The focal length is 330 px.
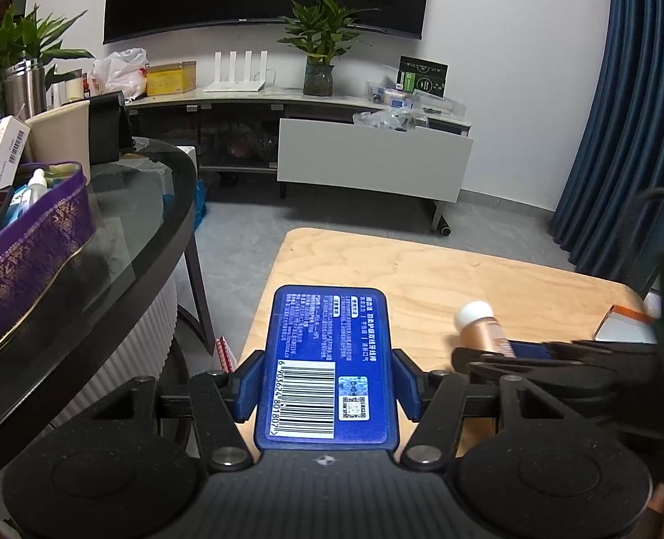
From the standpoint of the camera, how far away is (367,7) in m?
0.985

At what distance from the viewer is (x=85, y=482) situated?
0.039 metres

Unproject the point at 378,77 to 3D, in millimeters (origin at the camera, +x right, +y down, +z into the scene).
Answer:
(201, -823, 1235)

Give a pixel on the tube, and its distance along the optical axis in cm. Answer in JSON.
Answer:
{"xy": [484, 329], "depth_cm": 23.8}

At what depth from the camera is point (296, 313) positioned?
0.154m

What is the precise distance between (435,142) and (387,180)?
0.661 feet

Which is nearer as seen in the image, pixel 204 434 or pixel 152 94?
pixel 204 434

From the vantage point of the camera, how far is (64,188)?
189 mm

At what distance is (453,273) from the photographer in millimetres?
368

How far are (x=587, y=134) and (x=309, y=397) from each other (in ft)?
5.593

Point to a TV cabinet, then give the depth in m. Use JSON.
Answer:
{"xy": [373, 156], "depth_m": 0.989}

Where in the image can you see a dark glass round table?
[143, 228]

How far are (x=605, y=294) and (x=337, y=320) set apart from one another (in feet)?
1.562

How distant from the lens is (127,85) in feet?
3.057

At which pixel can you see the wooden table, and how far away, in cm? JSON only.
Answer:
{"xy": [440, 280], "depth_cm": 35.4}

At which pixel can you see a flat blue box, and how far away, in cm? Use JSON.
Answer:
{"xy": [329, 333], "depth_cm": 14.6}

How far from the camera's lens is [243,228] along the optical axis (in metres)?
1.130

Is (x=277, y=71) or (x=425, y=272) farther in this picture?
(x=277, y=71)

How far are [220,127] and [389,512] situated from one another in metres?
1.230

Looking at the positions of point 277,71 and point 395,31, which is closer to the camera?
point 395,31

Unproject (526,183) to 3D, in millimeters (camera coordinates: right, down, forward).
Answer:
(1012, -456, 1471)

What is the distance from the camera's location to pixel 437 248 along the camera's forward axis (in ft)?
1.343
